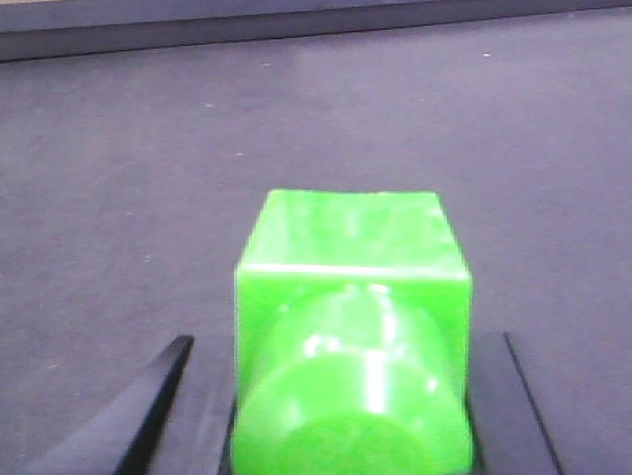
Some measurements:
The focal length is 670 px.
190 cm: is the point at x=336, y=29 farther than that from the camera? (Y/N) N.
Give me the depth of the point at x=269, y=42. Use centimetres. It's about 95.6 cm away.
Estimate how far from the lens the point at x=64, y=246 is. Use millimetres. Its depth is about 631 mm.
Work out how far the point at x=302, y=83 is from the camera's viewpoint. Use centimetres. Its depth is about 87.5 cm.
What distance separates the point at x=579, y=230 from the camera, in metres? That's 0.651 m.
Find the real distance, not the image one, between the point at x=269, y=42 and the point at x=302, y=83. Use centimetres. I'd say 12.3 cm.
